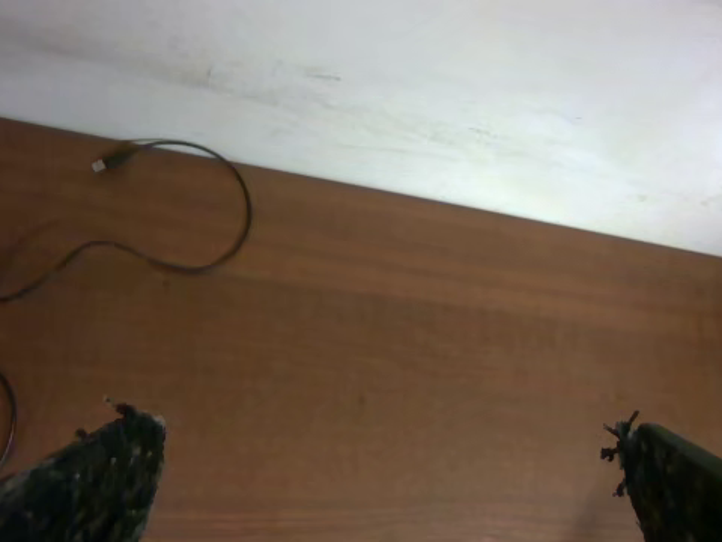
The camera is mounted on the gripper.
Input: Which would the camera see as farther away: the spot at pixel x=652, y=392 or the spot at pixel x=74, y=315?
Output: The spot at pixel x=652, y=392, it's more distant.
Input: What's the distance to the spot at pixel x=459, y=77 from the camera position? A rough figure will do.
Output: Approximately 48 cm.
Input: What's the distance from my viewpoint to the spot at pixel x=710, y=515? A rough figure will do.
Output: Roughly 7 cm from the viewpoint.
